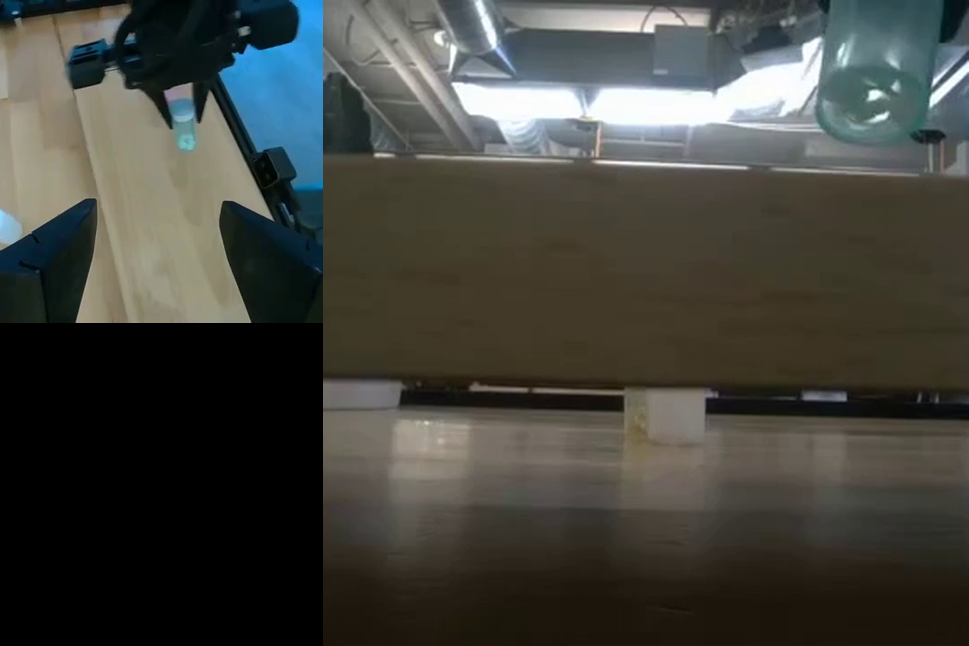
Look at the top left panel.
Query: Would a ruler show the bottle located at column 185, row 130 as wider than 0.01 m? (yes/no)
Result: Yes
